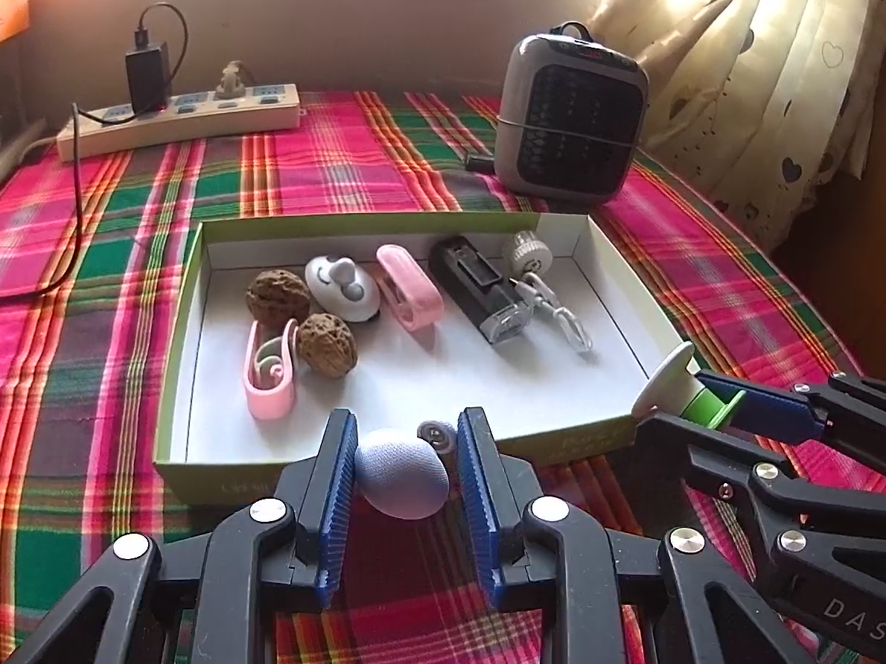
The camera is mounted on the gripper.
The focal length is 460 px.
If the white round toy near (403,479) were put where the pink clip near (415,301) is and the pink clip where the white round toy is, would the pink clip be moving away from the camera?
No.
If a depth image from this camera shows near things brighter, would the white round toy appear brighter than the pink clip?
Yes.
